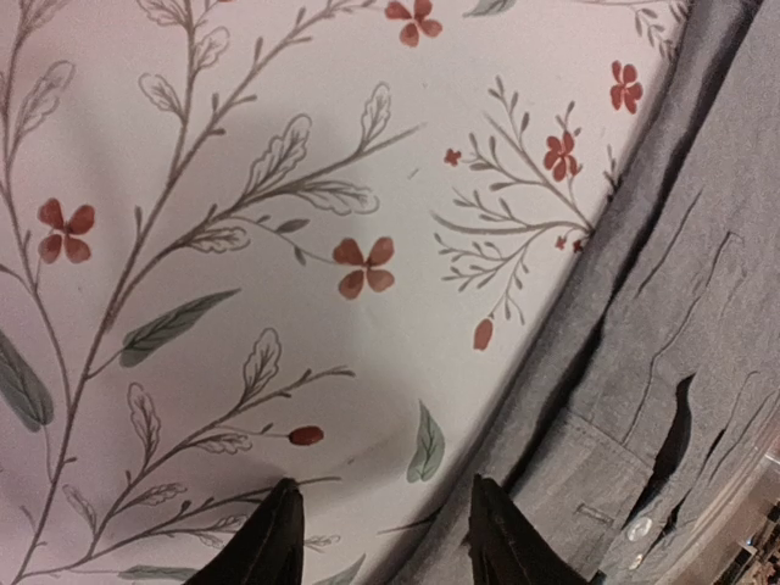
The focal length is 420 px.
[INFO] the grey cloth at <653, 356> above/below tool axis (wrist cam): Up: 13 mm
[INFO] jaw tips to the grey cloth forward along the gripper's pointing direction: 38 mm
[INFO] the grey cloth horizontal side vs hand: Right
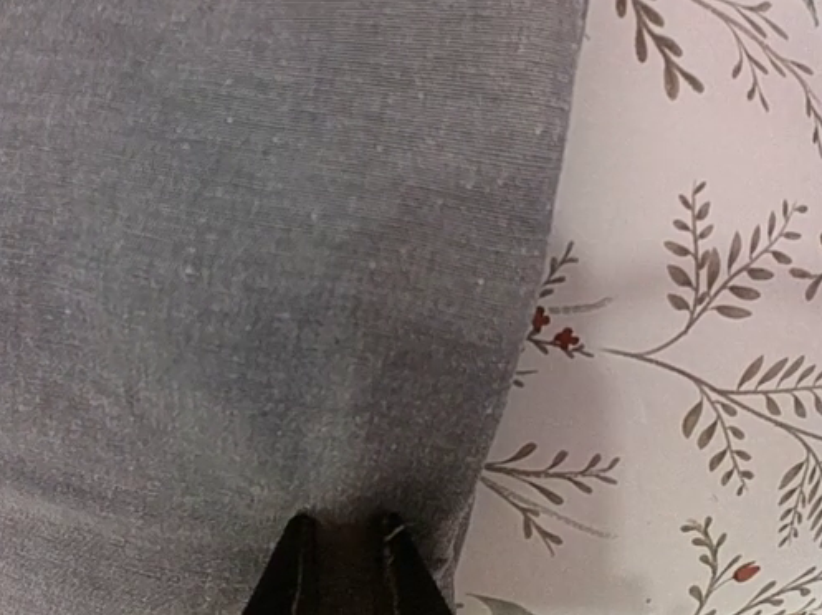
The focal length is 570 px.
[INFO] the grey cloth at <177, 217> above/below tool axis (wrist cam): Up: 54 mm
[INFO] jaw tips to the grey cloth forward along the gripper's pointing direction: 19 mm
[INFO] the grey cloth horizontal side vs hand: Left
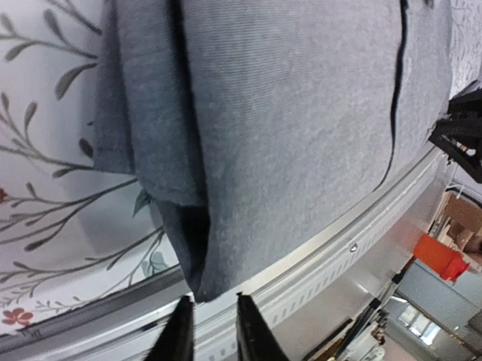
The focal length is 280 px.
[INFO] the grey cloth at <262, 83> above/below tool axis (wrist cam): Up: 78 mm
